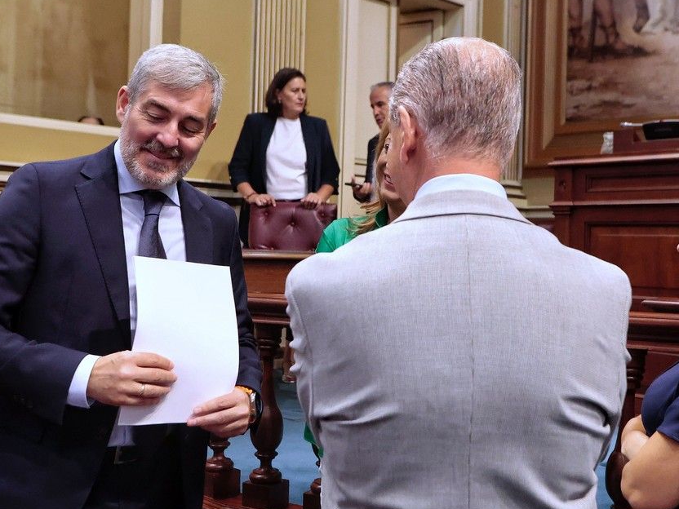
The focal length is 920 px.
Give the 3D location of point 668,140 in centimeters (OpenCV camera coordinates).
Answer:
(173, -60, 474)

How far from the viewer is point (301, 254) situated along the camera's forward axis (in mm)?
4216

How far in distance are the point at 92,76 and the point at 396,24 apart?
8.97ft

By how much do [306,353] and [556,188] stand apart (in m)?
4.07

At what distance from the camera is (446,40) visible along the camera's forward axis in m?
1.10

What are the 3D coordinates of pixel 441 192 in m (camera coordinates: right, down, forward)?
(0.12, -0.07, 1.06)

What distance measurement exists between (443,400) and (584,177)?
13.2 feet

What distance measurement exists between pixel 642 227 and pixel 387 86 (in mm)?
1705

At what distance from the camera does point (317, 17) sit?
6.92 metres

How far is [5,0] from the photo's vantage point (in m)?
6.40

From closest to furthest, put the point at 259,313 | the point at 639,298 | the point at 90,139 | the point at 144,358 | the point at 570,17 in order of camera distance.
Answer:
the point at 144,358, the point at 259,313, the point at 639,298, the point at 90,139, the point at 570,17

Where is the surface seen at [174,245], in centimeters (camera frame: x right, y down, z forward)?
(-29, -1, 167)

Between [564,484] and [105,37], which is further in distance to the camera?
[105,37]

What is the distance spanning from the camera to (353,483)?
1.00 m

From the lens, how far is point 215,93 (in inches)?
65.7

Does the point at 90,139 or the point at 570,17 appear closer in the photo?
the point at 90,139

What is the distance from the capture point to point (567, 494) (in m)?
1.00

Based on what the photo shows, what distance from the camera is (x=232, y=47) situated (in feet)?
21.0

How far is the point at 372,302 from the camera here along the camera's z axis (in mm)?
992

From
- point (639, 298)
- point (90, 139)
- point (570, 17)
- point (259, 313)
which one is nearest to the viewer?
point (259, 313)

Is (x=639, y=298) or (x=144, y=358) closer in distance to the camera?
(x=144, y=358)

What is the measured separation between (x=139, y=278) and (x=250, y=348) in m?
0.41

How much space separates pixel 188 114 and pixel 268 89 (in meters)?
4.51
